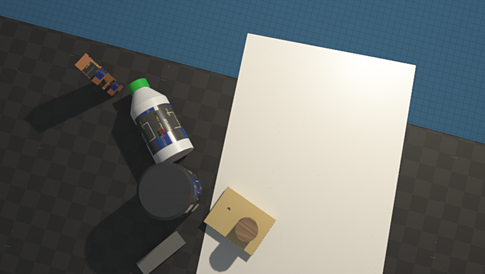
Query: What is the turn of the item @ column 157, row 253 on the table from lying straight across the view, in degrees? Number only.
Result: 39
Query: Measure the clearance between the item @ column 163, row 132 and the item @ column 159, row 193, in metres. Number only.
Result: 0.007
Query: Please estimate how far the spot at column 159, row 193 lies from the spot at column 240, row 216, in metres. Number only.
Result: 0.142
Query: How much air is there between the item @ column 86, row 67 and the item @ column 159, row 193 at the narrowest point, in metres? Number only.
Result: 0.142
